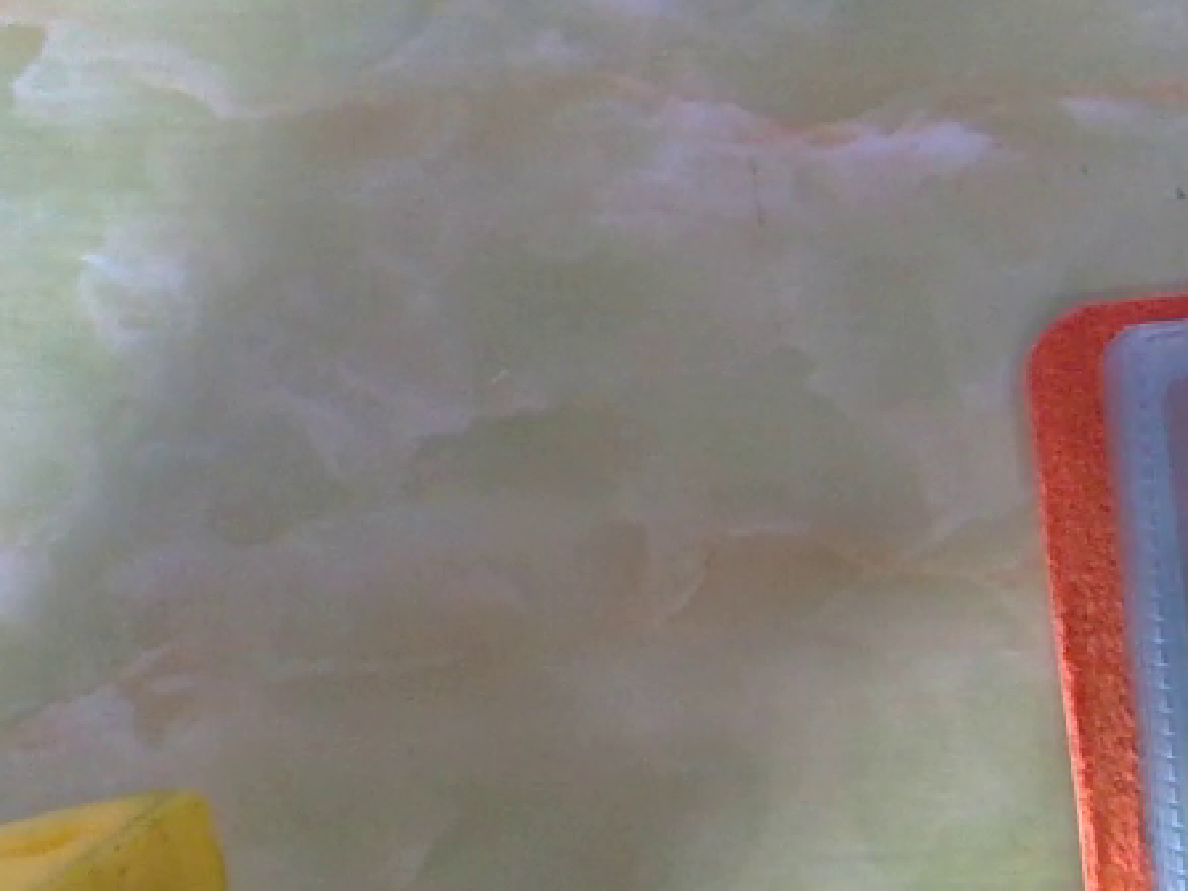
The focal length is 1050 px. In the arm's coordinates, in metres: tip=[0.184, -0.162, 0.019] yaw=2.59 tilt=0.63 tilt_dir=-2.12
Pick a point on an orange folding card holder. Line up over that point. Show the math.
Orange folding card holder: at (1067, 367)
Spot straight below the gripper: (734, 768)
Error right in the image ≈ 0.034 m
Error up in the image ≈ 0.041 m
Image right, in the arm's axes = (cos(yaw), sin(yaw)) = (cos(2.59), sin(2.59)) = (-0.852, 0.524)
Image up, in the arm's axes = (-sin(yaw), cos(yaw)) = (-0.524, -0.852)
Move = error right × image right + error up × image up = 0.034 × (-0.852, 0.524) + 0.041 × (-0.524, -0.852) = (-0.050, -0.017) m
New position = tip + move = (0.184, -0.162) + (-0.050, -0.017) = (0.134, -0.179) m
Length of the move = √((-0.050)² + (-0.017)²) = 0.053 m
Lined up before the move (within 0.02 m)? 0.053 ≥ 0.02, so no
